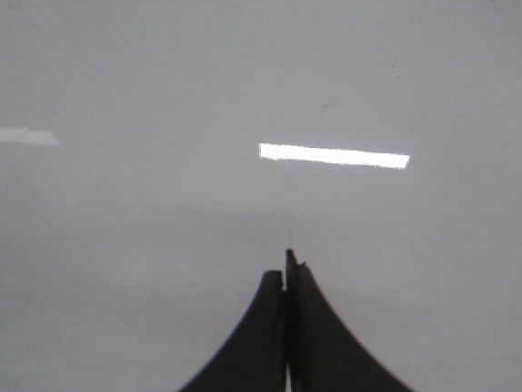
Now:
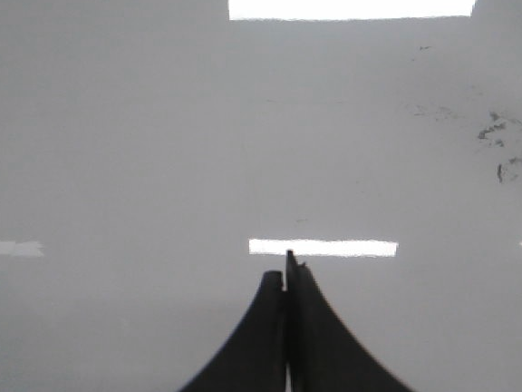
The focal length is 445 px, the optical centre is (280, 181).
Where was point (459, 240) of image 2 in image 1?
[497, 136]
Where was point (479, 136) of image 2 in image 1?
out of view
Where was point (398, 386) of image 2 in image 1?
on the gripper
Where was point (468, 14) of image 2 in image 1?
out of view
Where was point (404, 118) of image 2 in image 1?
out of view
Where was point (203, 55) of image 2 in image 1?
out of view
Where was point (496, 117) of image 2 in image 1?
out of view
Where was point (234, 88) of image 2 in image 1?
out of view
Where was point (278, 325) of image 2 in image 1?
on the gripper
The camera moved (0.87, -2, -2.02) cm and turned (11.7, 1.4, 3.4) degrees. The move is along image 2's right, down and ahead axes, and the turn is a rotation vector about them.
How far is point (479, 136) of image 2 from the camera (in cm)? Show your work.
Match in image 1: out of view, so can't triangulate
Depth ≈ 35.7 cm
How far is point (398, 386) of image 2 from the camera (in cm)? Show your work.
Match in image 1: it moves with the camera, so can't triangulate
Depth ≈ 6.6 cm
